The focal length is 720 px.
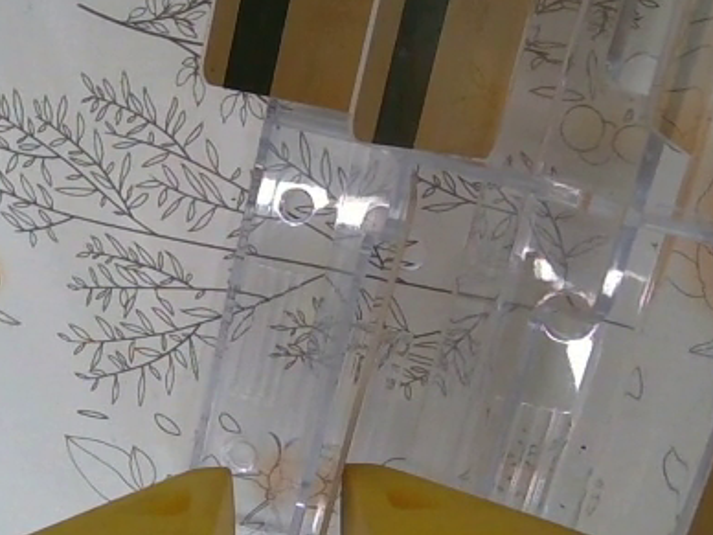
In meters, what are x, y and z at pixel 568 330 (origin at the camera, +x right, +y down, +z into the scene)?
(0.045, 0.013, 0.161)

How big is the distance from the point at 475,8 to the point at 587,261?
0.07 meters

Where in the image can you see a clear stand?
[495, 282]

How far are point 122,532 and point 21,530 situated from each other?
13.2 centimetres

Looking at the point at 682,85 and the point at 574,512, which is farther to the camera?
the point at 574,512

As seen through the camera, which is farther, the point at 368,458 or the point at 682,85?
the point at 368,458

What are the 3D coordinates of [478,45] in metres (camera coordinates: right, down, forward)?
(0.018, -0.034, 0.109)

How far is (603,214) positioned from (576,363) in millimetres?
33

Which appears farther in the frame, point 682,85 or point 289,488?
point 289,488

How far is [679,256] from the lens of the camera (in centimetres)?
15.6

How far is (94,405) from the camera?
172 mm

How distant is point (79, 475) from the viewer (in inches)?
6.92

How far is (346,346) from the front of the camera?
0.17m

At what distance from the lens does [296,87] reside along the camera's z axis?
12.6cm

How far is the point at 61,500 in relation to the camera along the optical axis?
0.583 feet

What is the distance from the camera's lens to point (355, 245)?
0.524ft

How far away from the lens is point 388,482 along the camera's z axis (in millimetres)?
85

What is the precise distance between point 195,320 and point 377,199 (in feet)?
0.17
